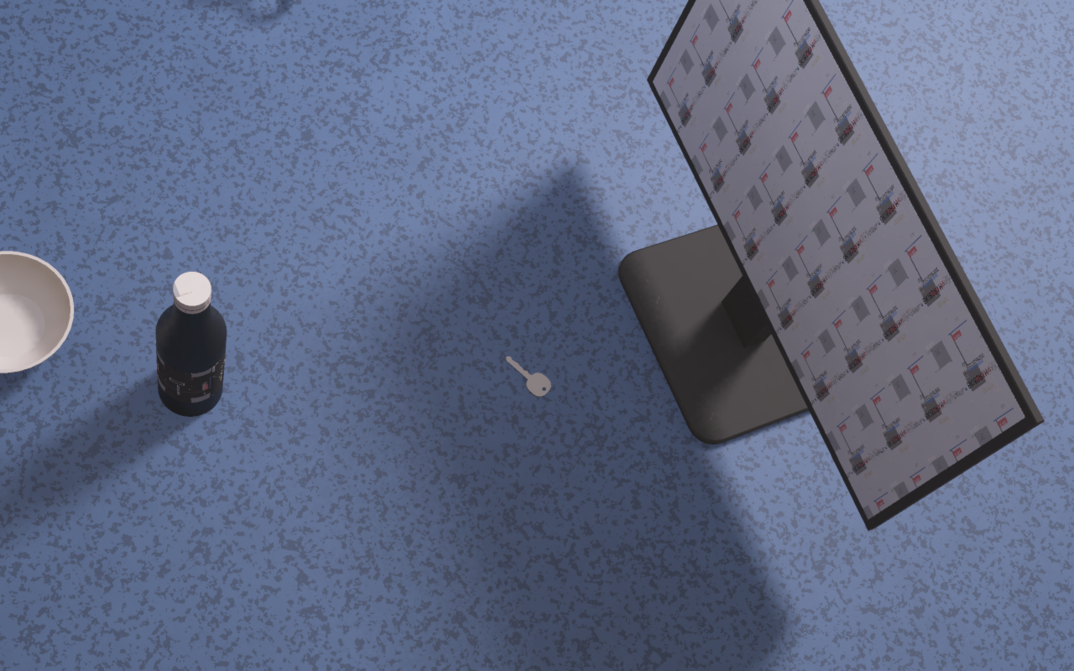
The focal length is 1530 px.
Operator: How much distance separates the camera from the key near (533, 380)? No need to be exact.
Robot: Maybe 5 ft.
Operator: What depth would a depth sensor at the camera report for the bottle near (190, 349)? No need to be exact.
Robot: About 4 ft from the camera.
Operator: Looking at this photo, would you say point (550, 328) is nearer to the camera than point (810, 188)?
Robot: nope
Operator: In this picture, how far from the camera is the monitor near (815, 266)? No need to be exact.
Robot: It's about 5 ft away.
